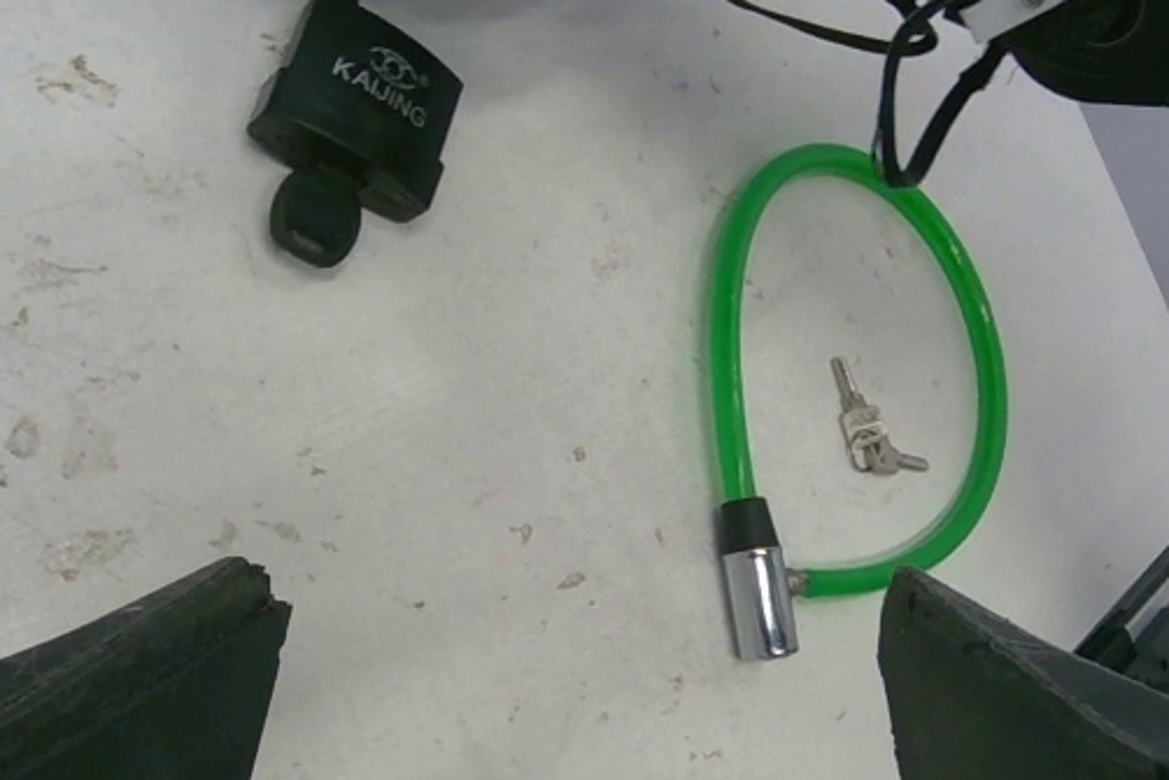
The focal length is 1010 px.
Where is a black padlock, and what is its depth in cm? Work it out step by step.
Position in the image: (359, 98)
Edge pixels: (261, 96), (435, 186)
Size in the image = √((435 - 261)² + (186 - 96)²) = 196 px
Actual size ≈ 5.6 cm
Depth = focal length · actual size / size in the image = 1010 · 5.6 / 196 = 28.9 cm
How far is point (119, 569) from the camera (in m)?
0.26
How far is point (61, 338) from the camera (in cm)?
26.4
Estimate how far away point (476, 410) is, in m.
0.33
